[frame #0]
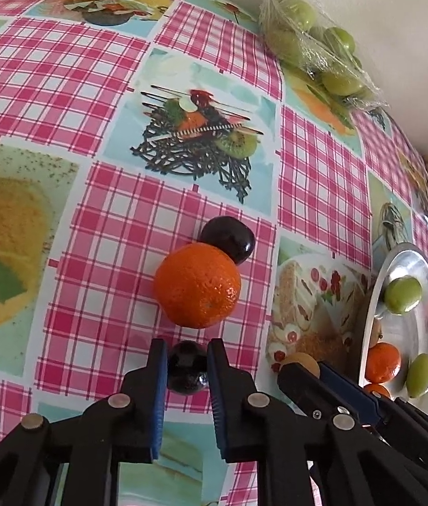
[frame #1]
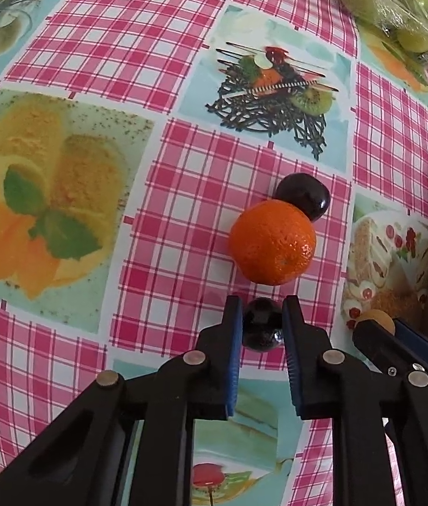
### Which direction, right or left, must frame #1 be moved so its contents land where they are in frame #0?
left

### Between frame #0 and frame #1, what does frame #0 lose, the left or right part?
left

